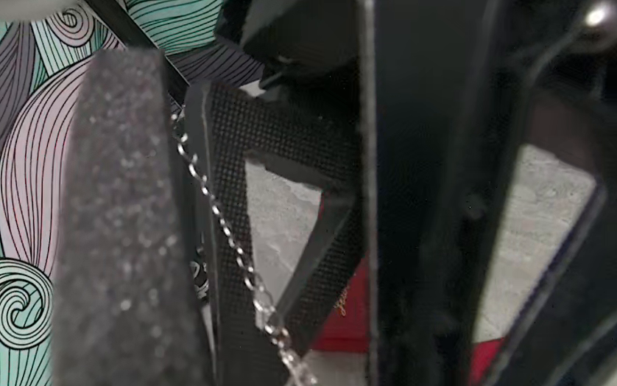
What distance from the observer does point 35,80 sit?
2.251 feet

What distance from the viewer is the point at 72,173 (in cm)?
6.7

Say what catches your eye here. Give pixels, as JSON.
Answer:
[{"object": "black foam insert", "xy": [133, 296]}, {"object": "necklace", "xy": [229, 233]}]

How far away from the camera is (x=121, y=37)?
0.803 meters

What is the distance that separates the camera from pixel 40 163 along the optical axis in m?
0.684

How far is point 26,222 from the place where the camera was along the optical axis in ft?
2.157

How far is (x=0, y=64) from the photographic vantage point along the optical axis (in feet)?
2.098

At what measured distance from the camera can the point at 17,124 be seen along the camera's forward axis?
65.7 cm

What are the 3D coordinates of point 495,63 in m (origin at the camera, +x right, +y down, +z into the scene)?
(0.021, -0.014, 0.067)

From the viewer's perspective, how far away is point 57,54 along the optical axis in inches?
28.26
